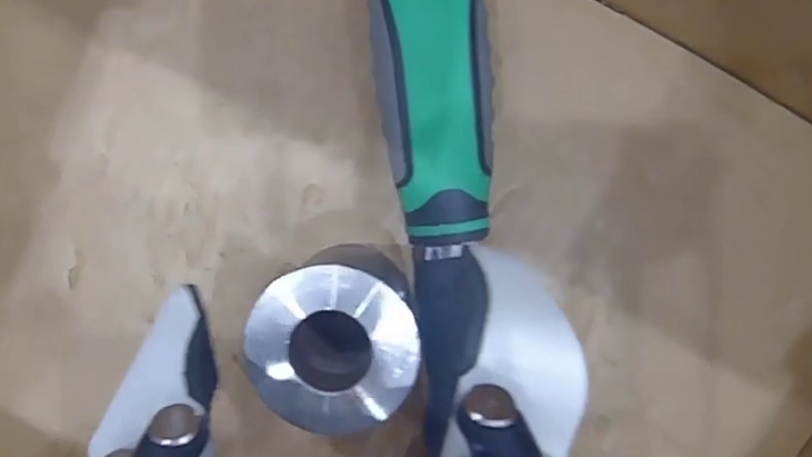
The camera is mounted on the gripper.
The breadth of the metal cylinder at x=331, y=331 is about 4.1 cm.
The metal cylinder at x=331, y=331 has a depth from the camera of 12.9 cm.
